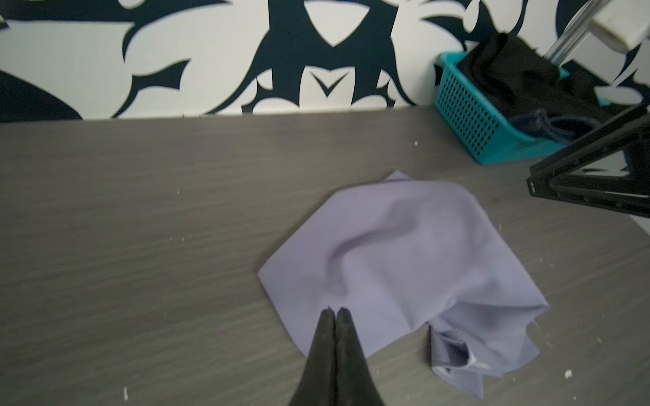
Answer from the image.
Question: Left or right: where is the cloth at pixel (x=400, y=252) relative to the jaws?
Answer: My answer: right.

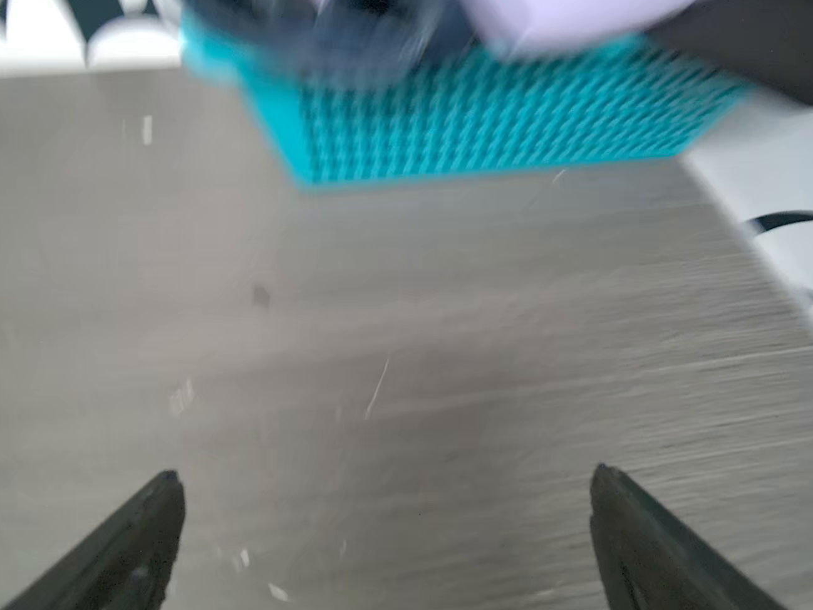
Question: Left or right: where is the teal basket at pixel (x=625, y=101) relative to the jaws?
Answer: My answer: right.

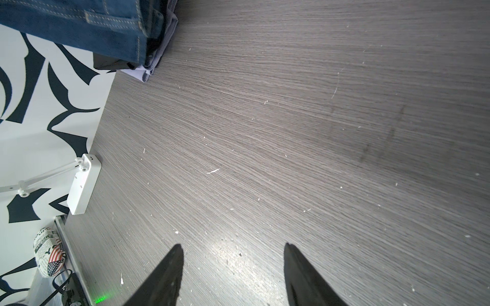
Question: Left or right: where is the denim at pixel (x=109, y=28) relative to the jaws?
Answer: My answer: left.

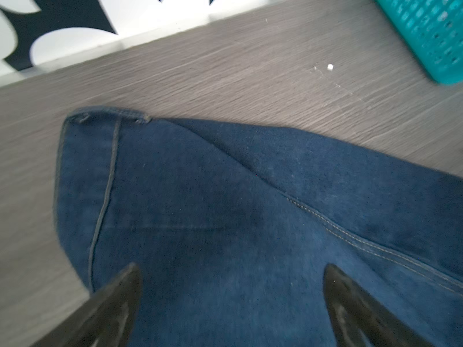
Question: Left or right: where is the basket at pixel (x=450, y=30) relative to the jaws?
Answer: My answer: right.

